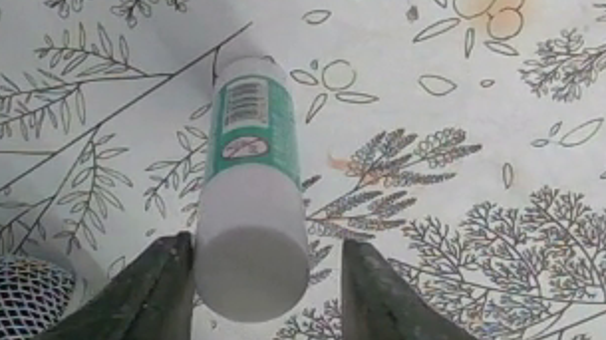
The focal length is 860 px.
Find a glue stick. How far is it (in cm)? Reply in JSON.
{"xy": [253, 231], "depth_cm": 14.2}
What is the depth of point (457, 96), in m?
0.21
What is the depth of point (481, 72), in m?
0.21
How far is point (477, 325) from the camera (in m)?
0.24
